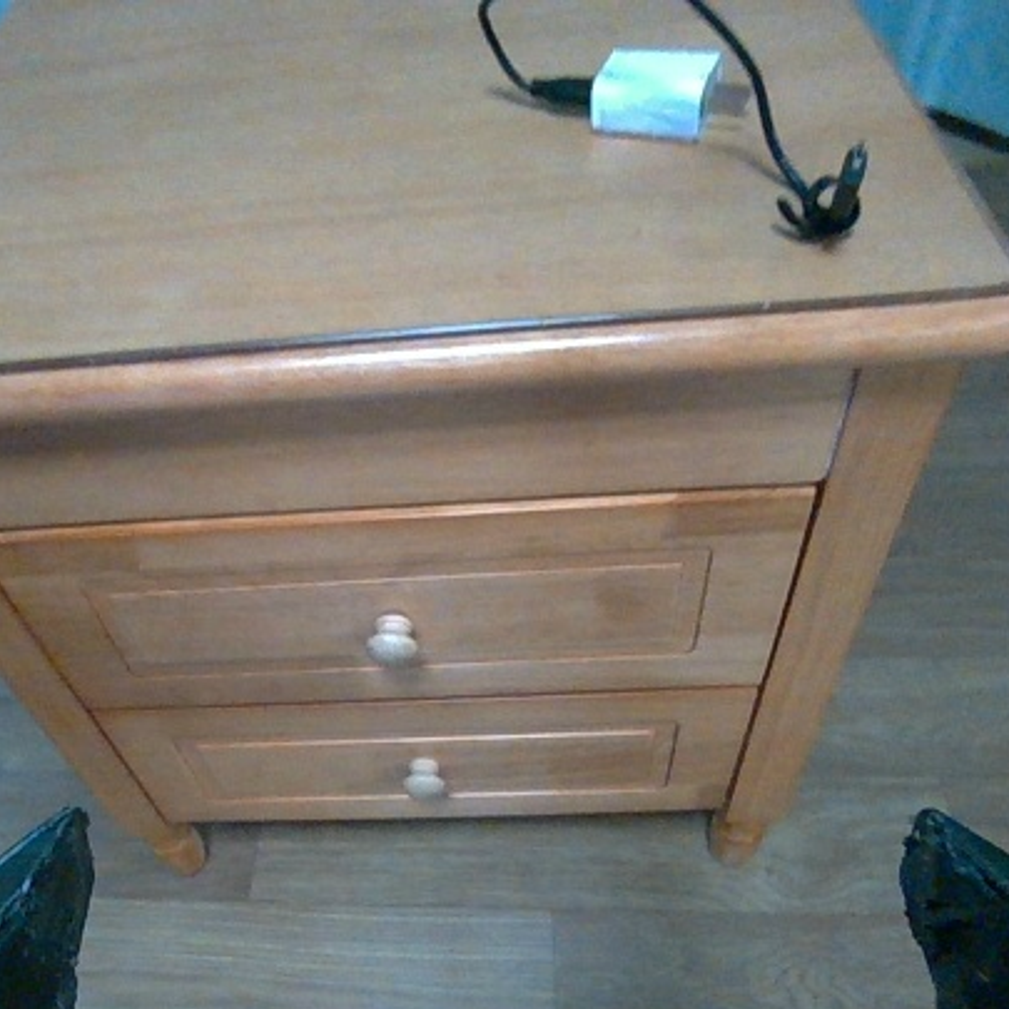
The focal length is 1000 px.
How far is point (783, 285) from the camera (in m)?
0.34
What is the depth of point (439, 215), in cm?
39.3
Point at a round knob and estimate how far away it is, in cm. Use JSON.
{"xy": [389, 646], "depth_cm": 46.6}
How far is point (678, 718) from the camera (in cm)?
54.5
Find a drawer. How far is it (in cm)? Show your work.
Position in the image: (651, 591)
Endpoints: (30, 623), (789, 585)
Apparent span = √((789 − 30)² + (623 − 585)²) = 760 px
Actual span ≈ 36.5 cm
Depth = focal length × actual span / apparent span = 1000 × 36.5 / 760 = 48.0 cm
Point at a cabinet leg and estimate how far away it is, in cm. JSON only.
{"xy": [733, 840], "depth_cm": 68.0}
